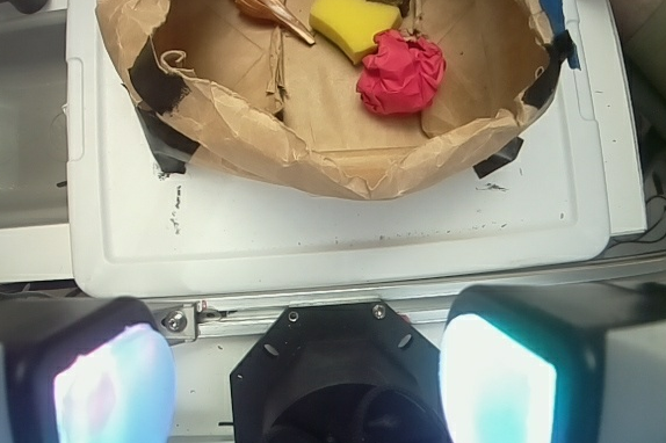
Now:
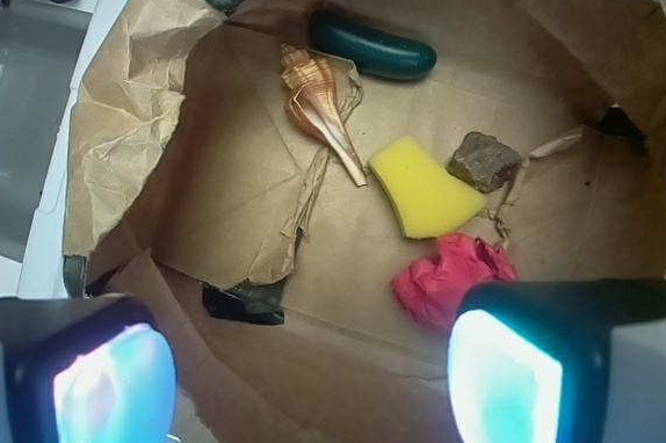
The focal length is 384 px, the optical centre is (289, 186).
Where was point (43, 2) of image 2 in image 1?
[20, 16]
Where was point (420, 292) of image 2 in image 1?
[377, 76]
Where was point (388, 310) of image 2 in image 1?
[366, 124]
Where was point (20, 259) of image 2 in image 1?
[66, 219]
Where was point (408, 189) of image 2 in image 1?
[343, 20]
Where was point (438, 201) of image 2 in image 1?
[365, 20]
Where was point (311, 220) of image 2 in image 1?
[285, 81]
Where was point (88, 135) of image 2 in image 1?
[117, 5]
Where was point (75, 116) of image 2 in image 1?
[101, 8]
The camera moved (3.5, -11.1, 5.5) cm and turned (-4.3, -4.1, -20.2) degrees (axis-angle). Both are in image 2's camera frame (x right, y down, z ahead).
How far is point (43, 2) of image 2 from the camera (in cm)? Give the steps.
Same point in image 1: (20, 16)
Lens distortion: too large to triangulate
Estimated depth ≈ 26.7 cm
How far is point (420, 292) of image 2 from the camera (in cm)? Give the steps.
Same point in image 1: (377, 76)
Lens distortion: small
Corrected for the turn = (377, 76) rotated by (4.3, 4.1, 20.2) degrees = (448, 86)
Disparity in y = 86 − 292 = -206 px
Pixels from centre = 86 − 186 = -100 px
Depth = (focal length × move down − pixels from centre × move ahead) / disparity = (384 × (-11.1) − (-100) × 5.5) / (-206) = (-4262.4 − (-550)) / (-206) = -3712.4 / (-206) = 18.0 cm
